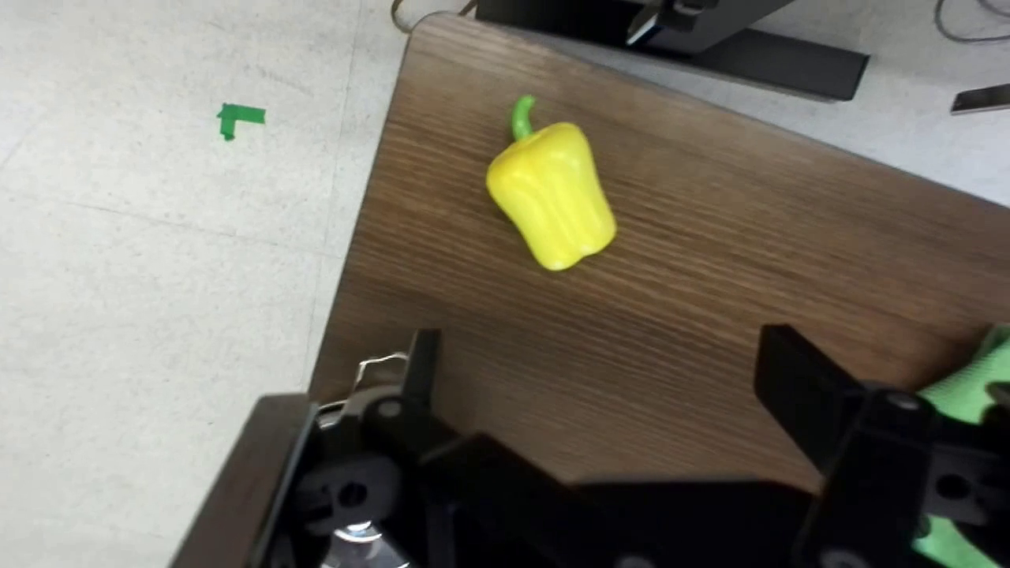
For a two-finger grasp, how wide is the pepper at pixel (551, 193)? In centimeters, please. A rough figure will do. around 4 centimeters
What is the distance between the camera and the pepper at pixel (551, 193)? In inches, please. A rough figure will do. around 9 inches
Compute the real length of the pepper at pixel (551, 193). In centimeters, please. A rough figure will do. around 6 centimeters
